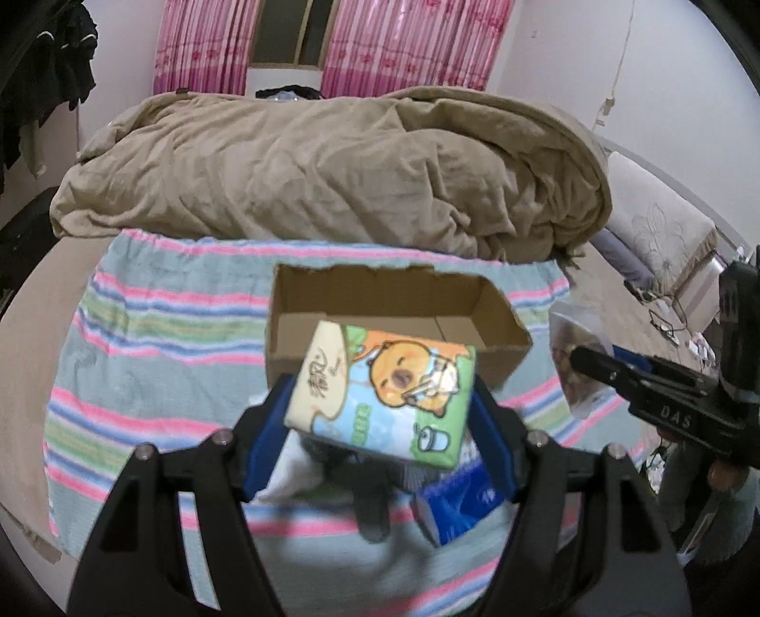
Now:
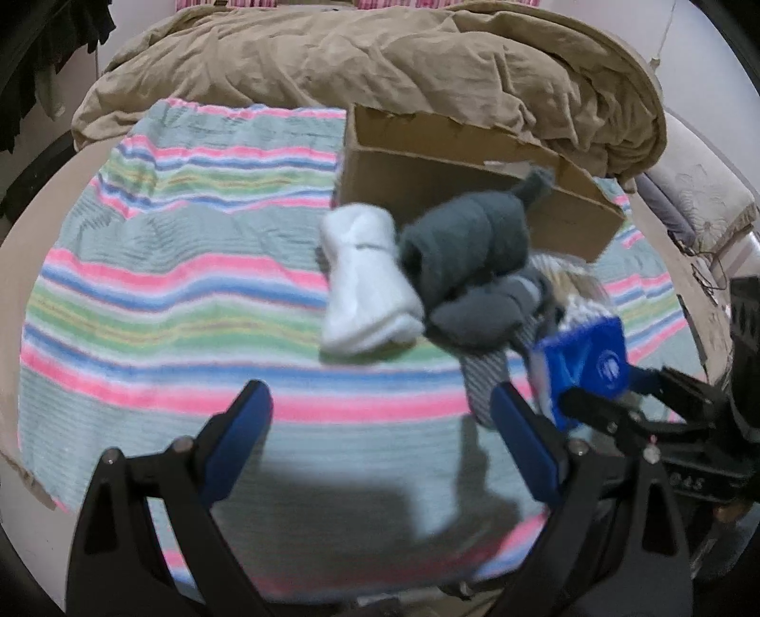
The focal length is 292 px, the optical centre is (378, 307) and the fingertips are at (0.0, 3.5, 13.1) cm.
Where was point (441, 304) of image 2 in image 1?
[334, 466]
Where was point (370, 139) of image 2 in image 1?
[294, 295]
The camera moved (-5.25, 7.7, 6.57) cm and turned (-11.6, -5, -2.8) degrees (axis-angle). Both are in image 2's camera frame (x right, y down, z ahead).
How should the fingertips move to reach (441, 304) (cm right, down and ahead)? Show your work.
In image 1: (334, 466)
Lens distortion: too large to triangulate
Depth ~ 15.5 cm
Right of the camera = (x - centre x) * depth / focal length = (441 - 378) * 15.5 / 292 = 3.3 cm
Down from the camera = (y - centre y) * depth / focal length = (304 - 307) * 15.5 / 292 = -0.2 cm
Offset = (right, down, depth) - fingertips = (3.3, -0.2, 15.5) - (0.0, 3.5, 13.1) = (3.3, -3.7, 2.4) cm
Between the fingers? no
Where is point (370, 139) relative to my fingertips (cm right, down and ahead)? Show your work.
In image 1: (294, 295)
Lens distortion: too large to triangulate
Depth ~ 24.1 cm
Right of the camera ~ -0.7 cm
Down from the camera ~ -15.8 cm
Offset = (right, down, depth) - fingertips = (-0.7, -15.8, 24.1) - (0.0, 3.5, 13.1) = (-0.7, -19.3, 11.0) cm
Between the fingers? no
